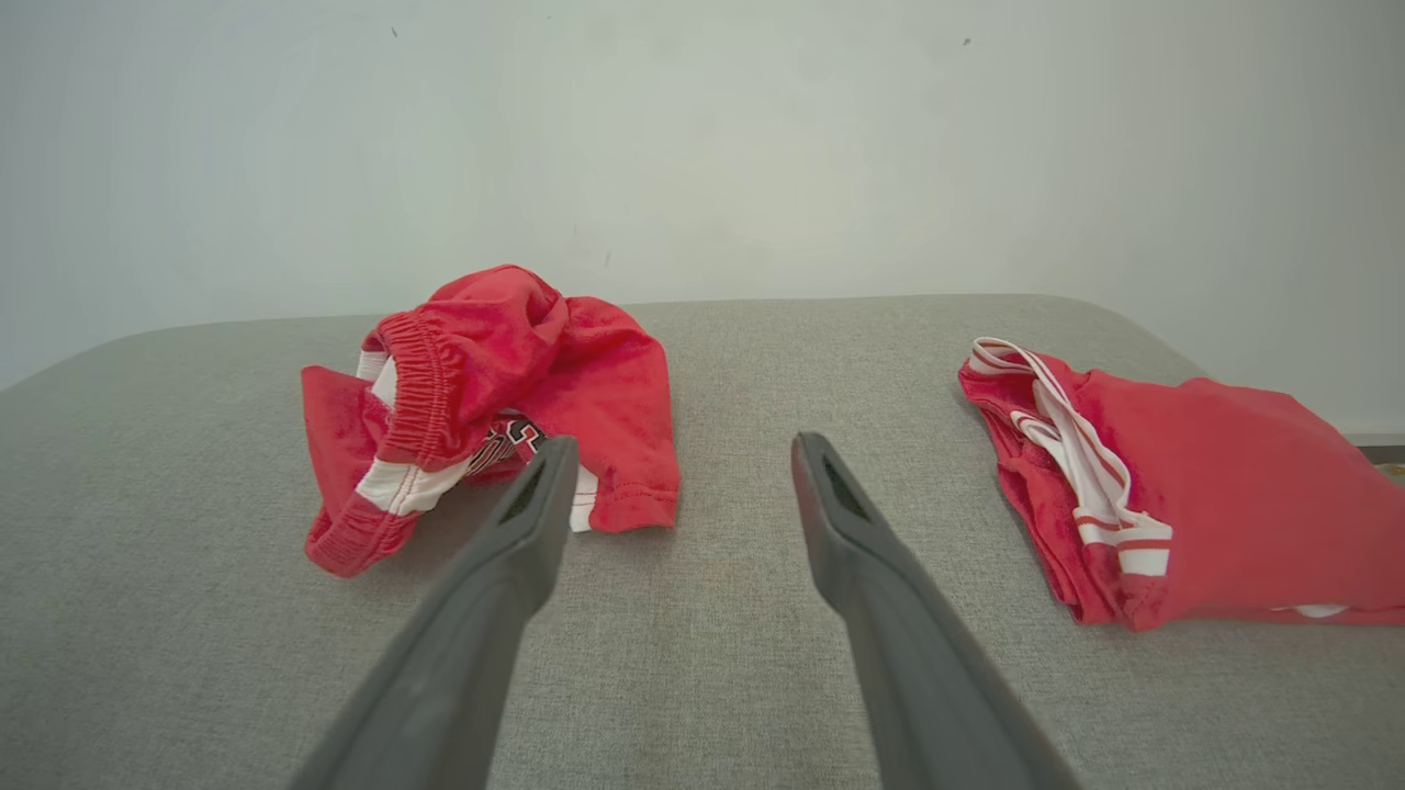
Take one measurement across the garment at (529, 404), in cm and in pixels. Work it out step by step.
Real size ≈ 15.7 cm
Edges: (309, 439), (669, 383)
Size in pixels = √((669 - 309)² + (439 - 383)²) = 364 px
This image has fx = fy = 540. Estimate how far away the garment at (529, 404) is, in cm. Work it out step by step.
Depth = focal length × real size / size in pixels = 540 × 15.7 / 364 = 23.3 cm
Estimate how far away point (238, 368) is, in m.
0.413
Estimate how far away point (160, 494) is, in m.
0.292
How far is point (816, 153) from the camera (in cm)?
55.6
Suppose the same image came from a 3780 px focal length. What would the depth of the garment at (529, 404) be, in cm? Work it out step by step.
Depth = focal length × real size / size in pixels = 3780 × 15.7 / 364 = 163.0 cm
